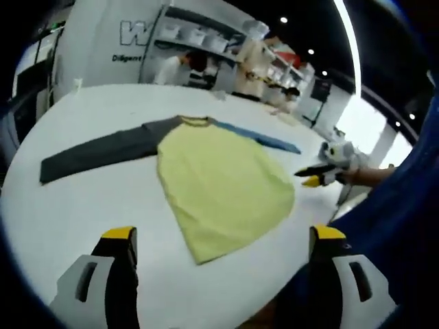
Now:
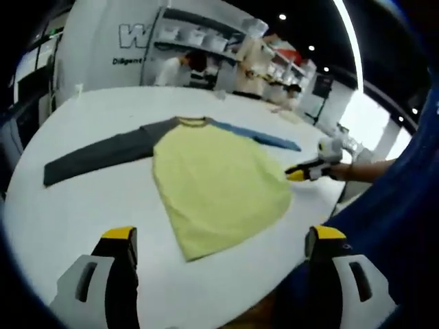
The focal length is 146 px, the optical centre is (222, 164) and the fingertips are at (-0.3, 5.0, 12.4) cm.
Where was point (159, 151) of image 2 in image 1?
[163, 149]
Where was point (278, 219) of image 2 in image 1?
[282, 221]
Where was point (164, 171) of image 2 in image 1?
[169, 170]
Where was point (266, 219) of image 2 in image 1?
[271, 221]
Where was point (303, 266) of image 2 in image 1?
[305, 267]
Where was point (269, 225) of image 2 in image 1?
[273, 227]
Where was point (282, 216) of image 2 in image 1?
[287, 218]
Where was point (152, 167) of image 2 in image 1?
[157, 166]
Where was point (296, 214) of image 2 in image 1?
[298, 216]
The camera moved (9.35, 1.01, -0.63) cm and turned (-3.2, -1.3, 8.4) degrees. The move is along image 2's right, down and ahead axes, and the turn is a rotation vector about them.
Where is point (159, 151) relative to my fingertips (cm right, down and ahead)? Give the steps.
Same point in image 1: (163, 149)
Lens distortion: too large to triangulate
Depth ≈ 32.3 cm
Right of the camera ≈ -15.1 cm
Down from the camera ≈ -3.2 cm
Offset = (right, down, depth) - fingertips = (-15.1, -3.2, 32.3) - (-0.3, 5.0, 12.4) = (-14.8, -8.2, 19.9) cm
If I closed now, would that point be between the fingertips? no
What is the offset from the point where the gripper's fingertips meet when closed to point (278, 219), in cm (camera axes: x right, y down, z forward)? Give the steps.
Same point in image 1: (282, 221)
Lens distortion: too large to triangulate
Depth ≈ 27.1 cm
Right of the camera ≈ 11.4 cm
Down from the camera ≈ 11.4 cm
Offset = (right, down, depth) - fingertips = (11.4, 11.4, 27.1) - (-0.3, 5.0, 12.4) = (11.7, 6.4, 14.7) cm
If I closed now, would that point be between the fingertips? no
